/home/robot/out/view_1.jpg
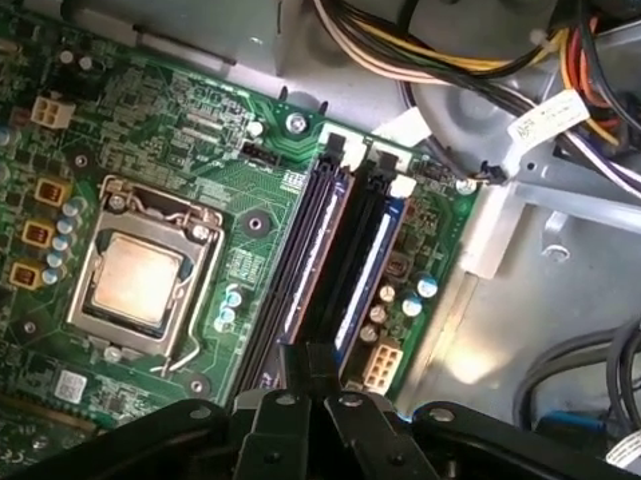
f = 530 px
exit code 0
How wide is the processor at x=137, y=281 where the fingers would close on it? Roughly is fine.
Approximately 3 cm.
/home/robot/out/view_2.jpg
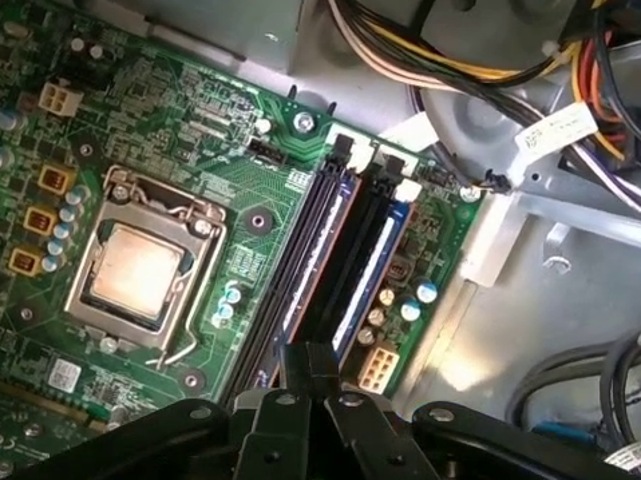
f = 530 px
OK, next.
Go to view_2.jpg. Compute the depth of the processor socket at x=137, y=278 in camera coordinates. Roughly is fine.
Approximately 21 cm.
